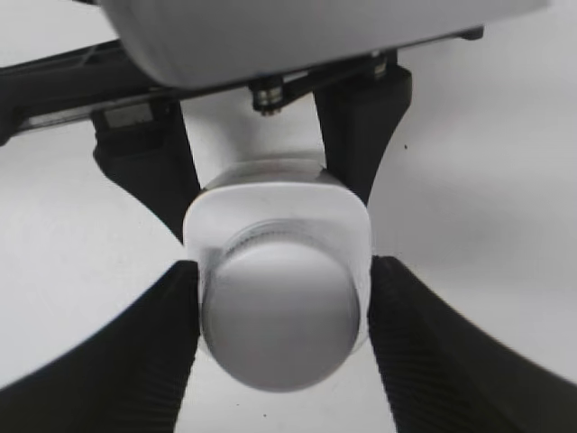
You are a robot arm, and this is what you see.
From the lens, the cap seen at 279,316 is about 10.6 centimeters away.
For the fingers to line up with the cap seen at 279,316, the hand should shift 0.2 centimeters to the left.
